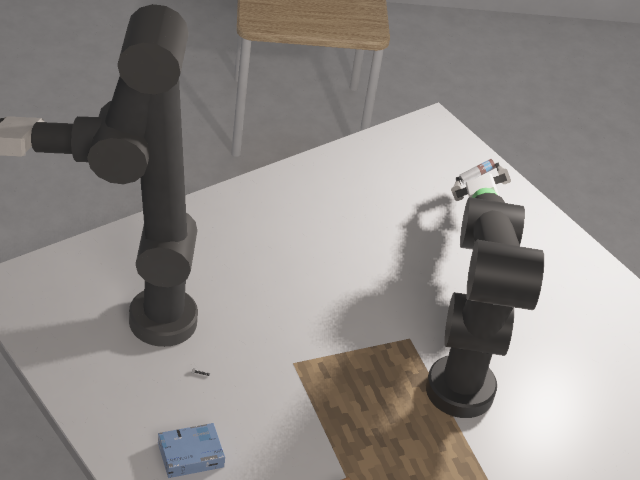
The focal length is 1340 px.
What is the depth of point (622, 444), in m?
2.246
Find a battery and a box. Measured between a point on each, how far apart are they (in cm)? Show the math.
Battery: pixel (477, 171), depth ≈ 255.2 cm
Box: pixel (191, 450), depth ≈ 210.1 cm
Offset in the image plane ≈ 67.9 cm
Depth offset = 255.2 - 210.1 = 45.1 cm
Straight-line distance = √(offset in the image plane² + depth offset²) = √(67.9² + 45.1²) = 81.5 cm
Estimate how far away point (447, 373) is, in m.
2.238
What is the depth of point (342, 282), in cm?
244.9
